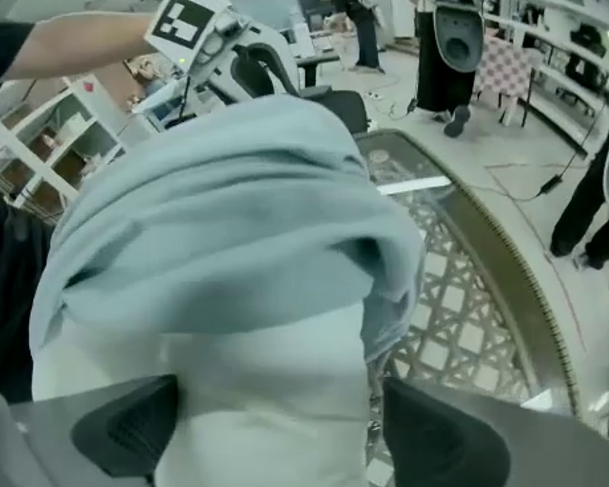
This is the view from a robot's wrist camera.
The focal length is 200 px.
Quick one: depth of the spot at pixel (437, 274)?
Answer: 0.214 m
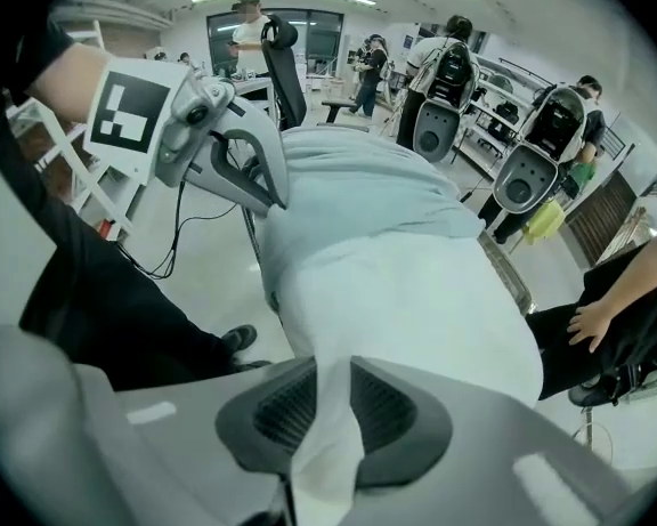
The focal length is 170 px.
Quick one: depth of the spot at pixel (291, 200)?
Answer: 0.168 m
